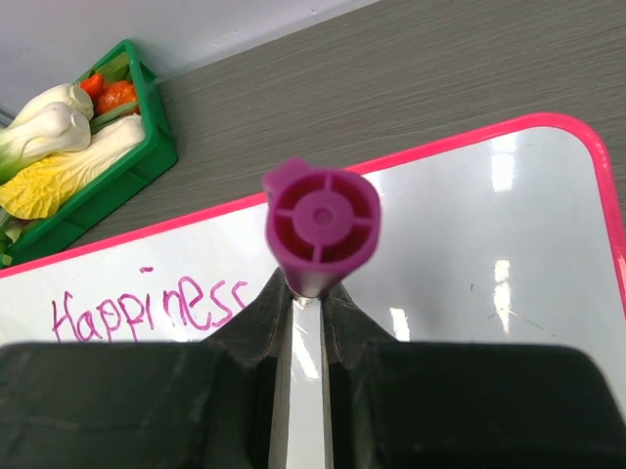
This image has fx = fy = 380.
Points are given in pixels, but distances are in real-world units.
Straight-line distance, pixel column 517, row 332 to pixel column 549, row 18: 34.0 cm.
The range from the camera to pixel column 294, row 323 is 20.6 cm.
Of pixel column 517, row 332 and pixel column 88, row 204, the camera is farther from pixel column 88, row 204.
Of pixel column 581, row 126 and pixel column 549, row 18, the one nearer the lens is pixel column 581, row 126.
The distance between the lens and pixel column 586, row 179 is 15.3 cm.
